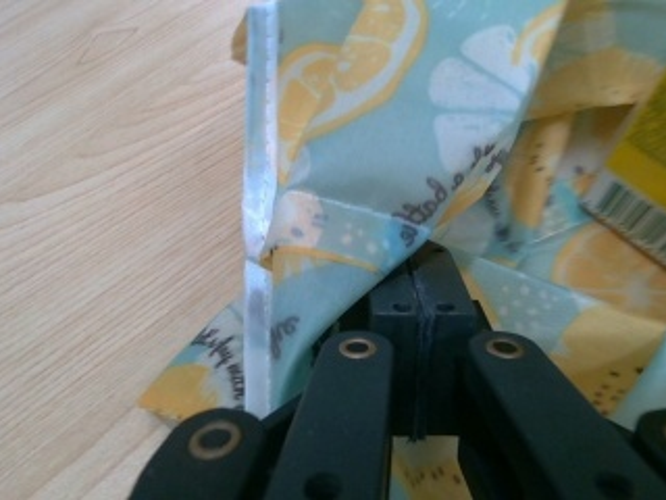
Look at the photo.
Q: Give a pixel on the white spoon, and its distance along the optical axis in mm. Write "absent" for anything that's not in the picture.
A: absent
